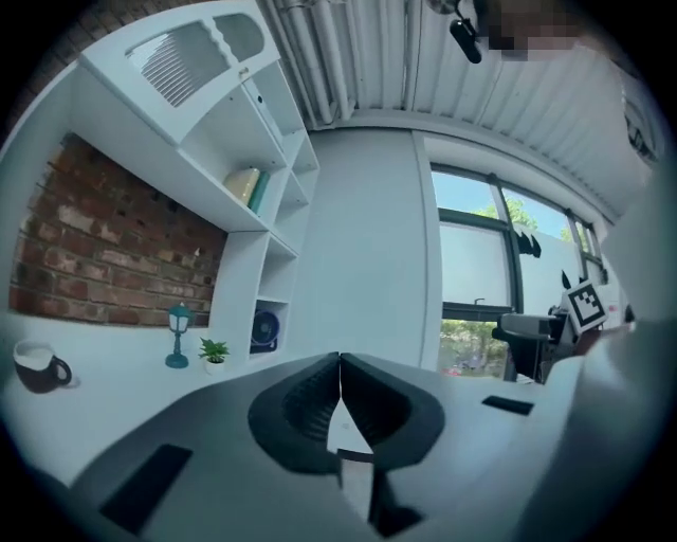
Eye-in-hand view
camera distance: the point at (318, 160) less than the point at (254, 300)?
nope
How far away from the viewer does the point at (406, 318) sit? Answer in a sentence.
I'd say 85 cm.
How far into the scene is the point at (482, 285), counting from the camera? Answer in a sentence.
I'd say 109 cm.
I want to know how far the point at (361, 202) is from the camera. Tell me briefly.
Around 106 cm.
